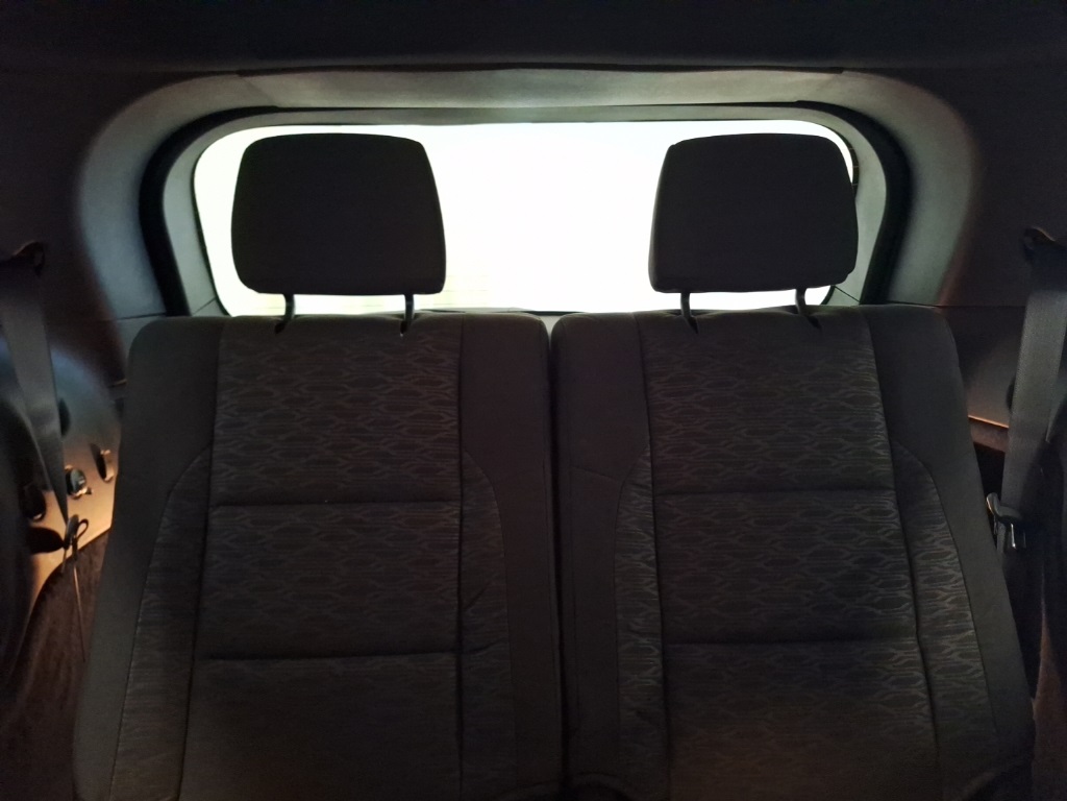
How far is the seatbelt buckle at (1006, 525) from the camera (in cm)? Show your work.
Opposite edges: (997, 493), (1012, 550)
Physical size ≈ 7.1 cm
Size in the image = √((1012 − 997)² + (550 − 493)²) = 59 px
Focal length ≈ 710 px
Distance from the camera = focal length × physical size / size in the image = 710 × 7.1 / 59 = 85.4 cm
